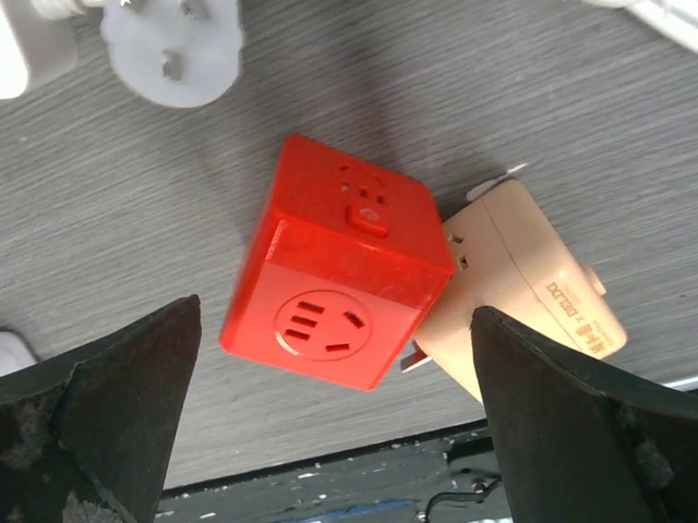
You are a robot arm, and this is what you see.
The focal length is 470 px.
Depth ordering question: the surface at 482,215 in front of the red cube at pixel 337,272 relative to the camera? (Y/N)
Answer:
N
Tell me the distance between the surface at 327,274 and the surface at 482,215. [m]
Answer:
0.072
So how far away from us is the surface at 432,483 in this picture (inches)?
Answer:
12.4
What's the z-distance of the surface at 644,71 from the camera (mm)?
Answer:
164
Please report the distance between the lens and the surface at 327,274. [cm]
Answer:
14.0
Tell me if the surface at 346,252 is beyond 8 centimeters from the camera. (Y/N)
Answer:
Y
